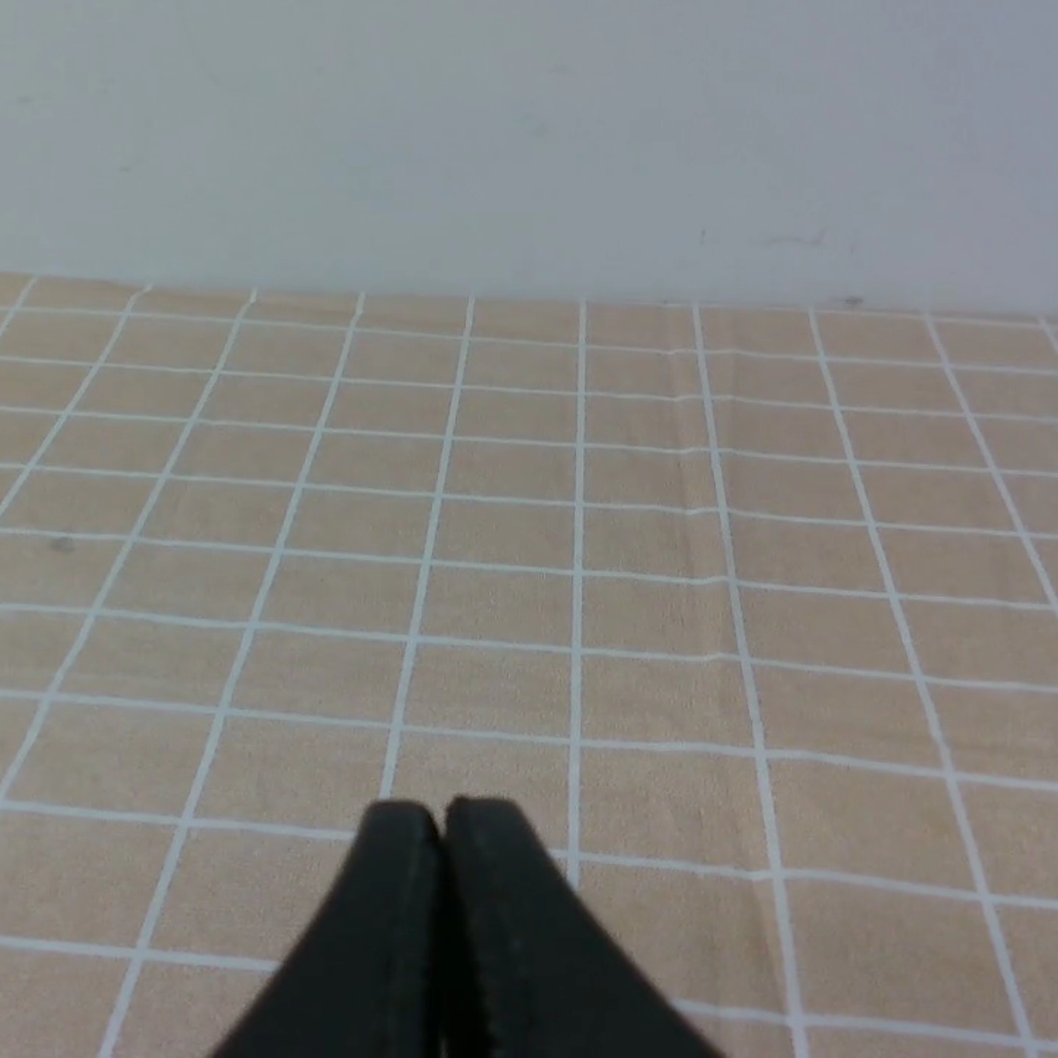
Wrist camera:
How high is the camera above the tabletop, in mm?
The camera is at 242 millimetres.
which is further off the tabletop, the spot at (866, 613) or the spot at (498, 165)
The spot at (498, 165) is higher.
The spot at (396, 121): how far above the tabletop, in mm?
It's 73 millimetres up.
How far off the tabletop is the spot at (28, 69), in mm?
Its height is 87 millimetres.
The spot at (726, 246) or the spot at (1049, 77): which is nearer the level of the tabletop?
The spot at (726, 246) is lower.
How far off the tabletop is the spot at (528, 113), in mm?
Its height is 78 millimetres.
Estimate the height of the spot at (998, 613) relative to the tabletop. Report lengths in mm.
It's 0 millimetres up.
